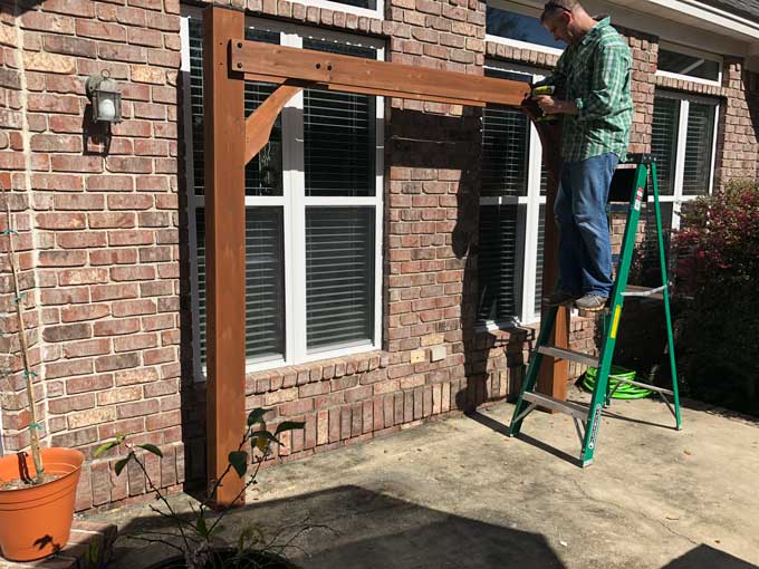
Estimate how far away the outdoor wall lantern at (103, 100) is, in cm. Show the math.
Edge pixels: (102, 71), (115, 123)
Physical size ≈ 25.8 cm
Apparent size = √((115 − 102)² + (123 − 71)²) = 54 px
Focal length ≈ 640 px
Depth = focal length × physical size / apparent size = 640 × 25.8 / 54 = 305.8 cm
